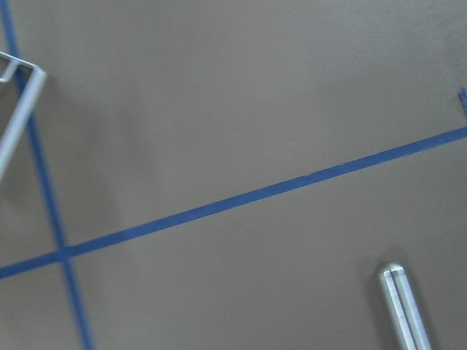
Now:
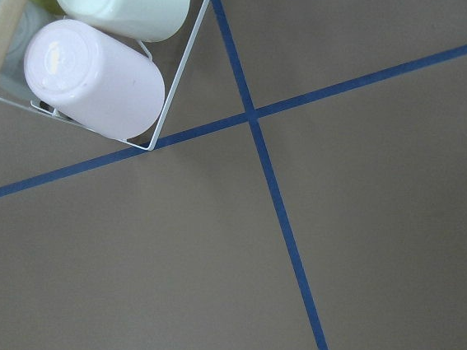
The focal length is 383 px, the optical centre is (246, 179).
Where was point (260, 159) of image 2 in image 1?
[70, 307]
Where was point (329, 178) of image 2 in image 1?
[149, 330]
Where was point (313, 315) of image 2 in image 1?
out of view
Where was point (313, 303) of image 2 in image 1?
out of view
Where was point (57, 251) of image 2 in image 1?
out of view
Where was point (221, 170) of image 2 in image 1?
[23, 321]
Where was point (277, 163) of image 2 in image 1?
[88, 312]
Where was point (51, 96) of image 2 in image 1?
out of view
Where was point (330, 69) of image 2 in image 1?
[154, 202]
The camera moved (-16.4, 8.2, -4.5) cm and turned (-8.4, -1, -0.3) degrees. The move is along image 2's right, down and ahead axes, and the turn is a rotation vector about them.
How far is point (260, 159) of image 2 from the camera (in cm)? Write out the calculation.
In image 1: (70, 307)
Lens distortion: small
With the camera's turn undone = (70, 307) rotated by (8.4, 1, 0.3) degrees = (84, 246)
Shift in x = 84 - 260 = -176 px
Pixels from centre = 84 - 246 = -162 px
Depth = (focal length * move right - pixels from centre * move ahead) / shift = (383 * (-16.4) - (-162) * (-4.5)) / (-176) = (-6281.2 - 729) / (-176) = -7010.2 / (-176) = 39.8 cm
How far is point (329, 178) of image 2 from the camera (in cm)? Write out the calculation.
In image 1: (149, 330)
Lens distortion: small
With the camera's turn undone = (149, 330) rotated by (8.4, 1, 0.3) degrees = (160, 267)
Shift in x = 160 - 329 = -169 px
Pixels from centre = 160 - 246 = -86 px
Depth = (focal length * move right - pixels from centre * move ahead) / shift = (383 * (-16.4) - (-86) * (-4.5)) / (-169) = (-6281.2 - 387) / (-169) = -6668.2 / (-169) = 39.5 cm
